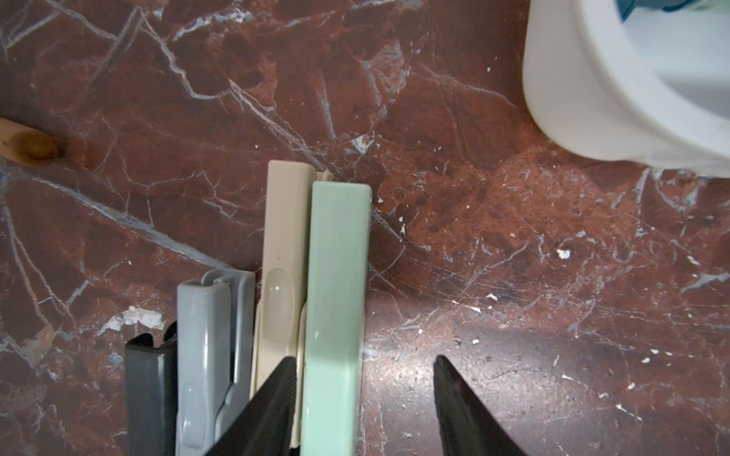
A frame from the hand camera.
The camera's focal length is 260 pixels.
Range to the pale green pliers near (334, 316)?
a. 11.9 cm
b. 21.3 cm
a
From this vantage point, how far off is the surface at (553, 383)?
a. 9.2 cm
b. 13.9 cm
b
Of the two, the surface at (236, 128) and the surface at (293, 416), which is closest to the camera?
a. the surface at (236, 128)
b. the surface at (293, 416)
b
